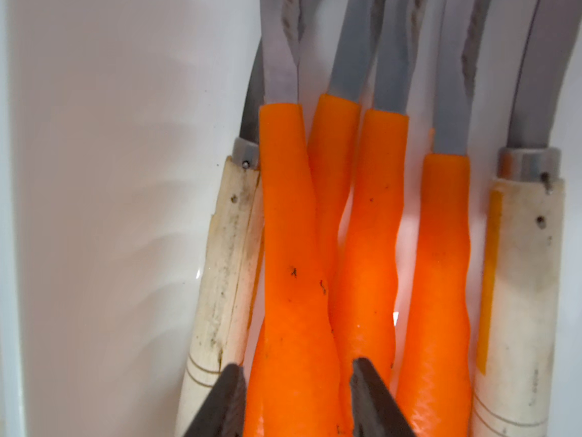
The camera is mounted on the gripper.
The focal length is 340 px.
**Question:** Compared with the jaws, is the orange-handled sickle at (433, 384) on the left or the right?
**Answer:** right

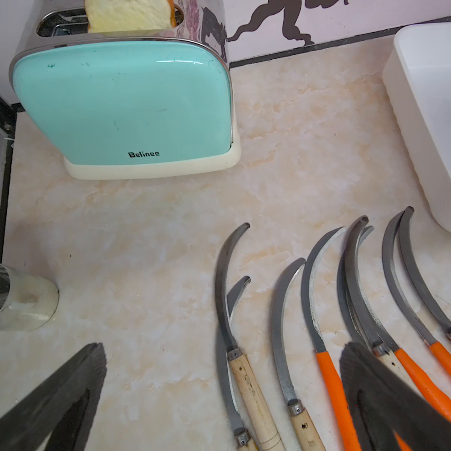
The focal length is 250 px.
**Question:** Compared with the jaws, is the mint toaster on the left or the right?
**Answer:** left

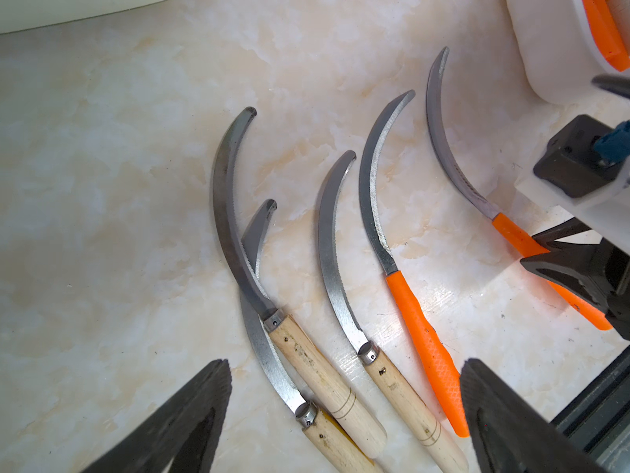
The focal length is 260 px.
**Question:** Compared with the jaws, is the wooden handle at (314, 368) on the left or the right?
**Answer:** left

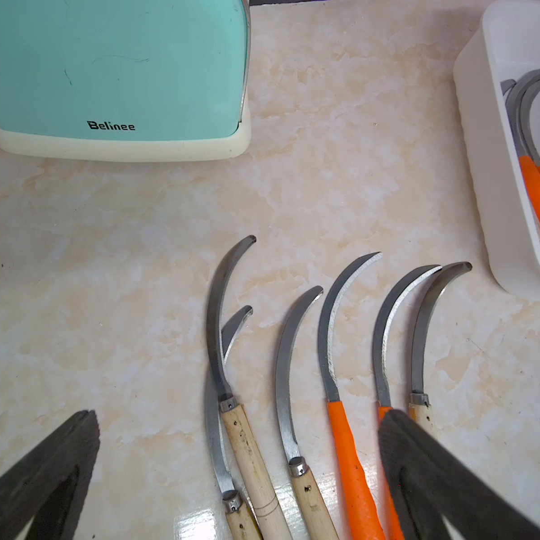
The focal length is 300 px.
**Question:** Compared with the jaws, is the wooden handle at (248, 456) on the left or the right?
**Answer:** right

